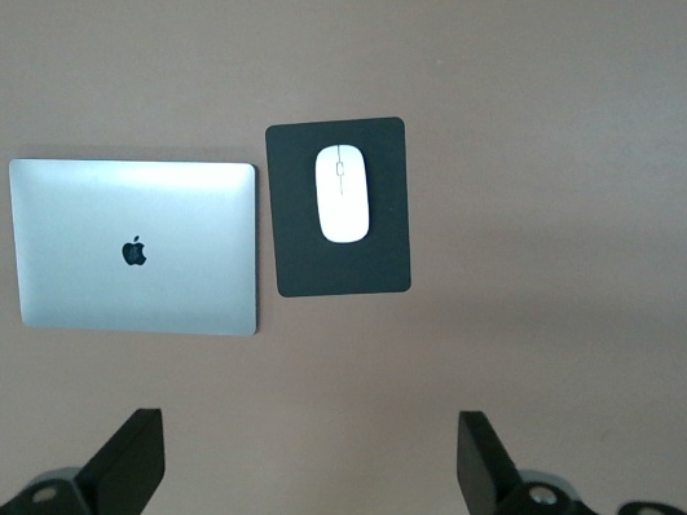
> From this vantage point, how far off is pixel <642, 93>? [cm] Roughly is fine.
approx. 57 centimeters
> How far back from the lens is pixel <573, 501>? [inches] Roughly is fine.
approx. 4 inches
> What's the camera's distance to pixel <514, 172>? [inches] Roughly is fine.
approx. 23 inches
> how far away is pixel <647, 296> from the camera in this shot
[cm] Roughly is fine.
approx. 61 centimeters
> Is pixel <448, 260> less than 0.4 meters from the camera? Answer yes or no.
no
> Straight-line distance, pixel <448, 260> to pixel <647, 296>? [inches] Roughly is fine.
approx. 10 inches
